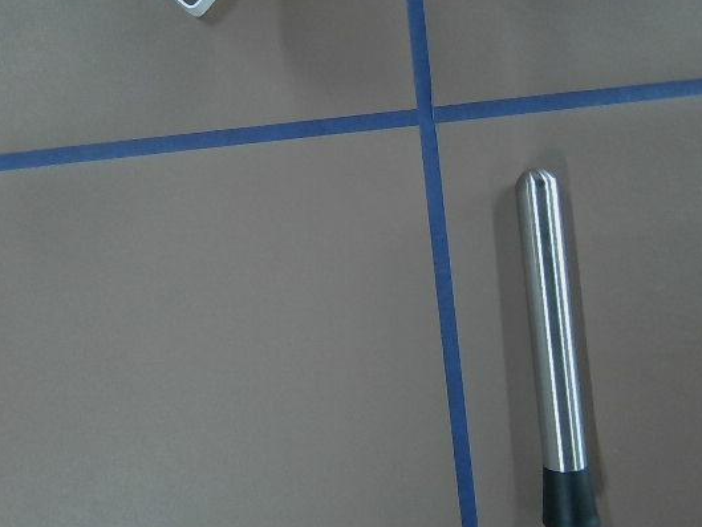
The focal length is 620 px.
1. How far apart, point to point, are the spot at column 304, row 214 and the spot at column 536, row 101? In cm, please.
15.3 cm.
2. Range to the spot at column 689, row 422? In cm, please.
36.6 cm.
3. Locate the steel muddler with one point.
column 558, row 357
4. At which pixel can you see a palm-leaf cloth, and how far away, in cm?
Not in this picture.
